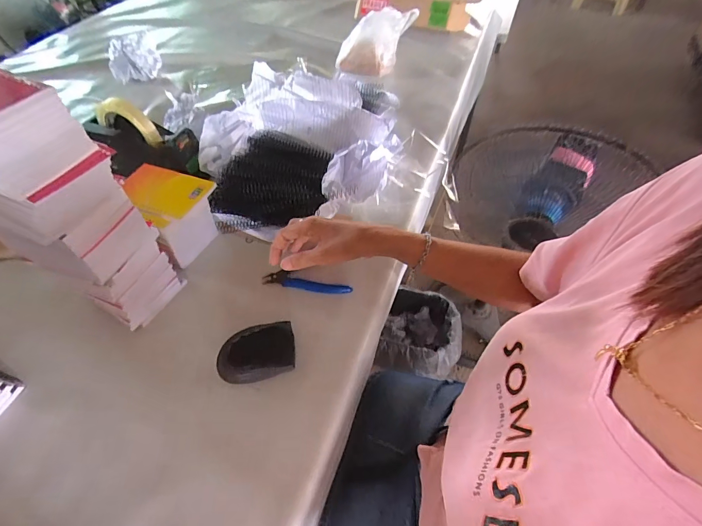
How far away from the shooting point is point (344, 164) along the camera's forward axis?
22.31 inches

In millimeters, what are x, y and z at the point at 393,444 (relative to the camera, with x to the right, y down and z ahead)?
(62, 263, 526)

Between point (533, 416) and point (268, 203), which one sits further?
point (268, 203)

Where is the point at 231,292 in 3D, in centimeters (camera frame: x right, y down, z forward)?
(-16.6, 4.1, 50.6)

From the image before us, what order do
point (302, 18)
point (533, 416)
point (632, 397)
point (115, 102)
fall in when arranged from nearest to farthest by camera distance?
point (632, 397) → point (533, 416) → point (115, 102) → point (302, 18)

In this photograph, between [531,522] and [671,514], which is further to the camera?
[531,522]

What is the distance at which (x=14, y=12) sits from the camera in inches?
50.86

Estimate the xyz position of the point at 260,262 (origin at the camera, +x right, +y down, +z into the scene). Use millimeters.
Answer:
(-131, -1, 524)

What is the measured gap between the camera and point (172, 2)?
4.024ft

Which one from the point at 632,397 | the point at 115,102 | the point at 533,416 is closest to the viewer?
the point at 632,397

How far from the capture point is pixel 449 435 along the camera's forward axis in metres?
0.349

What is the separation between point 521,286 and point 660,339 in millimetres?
249

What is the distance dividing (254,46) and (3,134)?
80.4cm

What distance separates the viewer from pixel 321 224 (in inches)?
17.10

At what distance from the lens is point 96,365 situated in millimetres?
434

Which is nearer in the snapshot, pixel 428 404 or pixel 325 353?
pixel 325 353

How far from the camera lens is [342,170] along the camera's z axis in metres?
0.567

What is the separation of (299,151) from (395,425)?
1.534 feet

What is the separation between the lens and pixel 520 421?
26.4cm

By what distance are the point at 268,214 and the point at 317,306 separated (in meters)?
0.155

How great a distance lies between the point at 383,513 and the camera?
482 mm

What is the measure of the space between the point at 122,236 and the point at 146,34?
0.906 m

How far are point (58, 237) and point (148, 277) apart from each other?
0.130 meters
